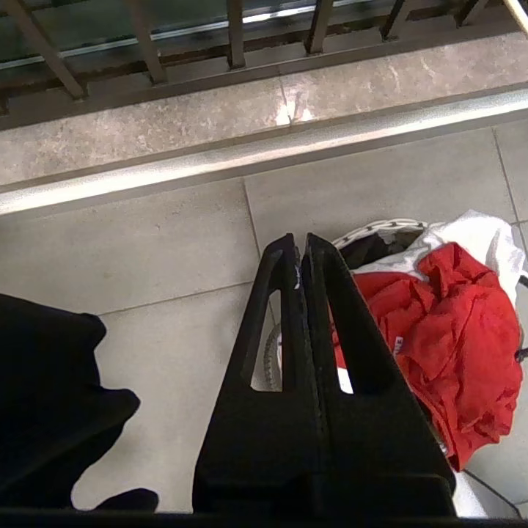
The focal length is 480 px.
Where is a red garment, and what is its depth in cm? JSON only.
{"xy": [447, 317], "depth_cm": 67.2}
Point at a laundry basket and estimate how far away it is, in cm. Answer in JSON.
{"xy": [401, 226], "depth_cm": 77.5}
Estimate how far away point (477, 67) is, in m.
0.846
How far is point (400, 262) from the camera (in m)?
0.743
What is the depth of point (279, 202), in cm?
110.0
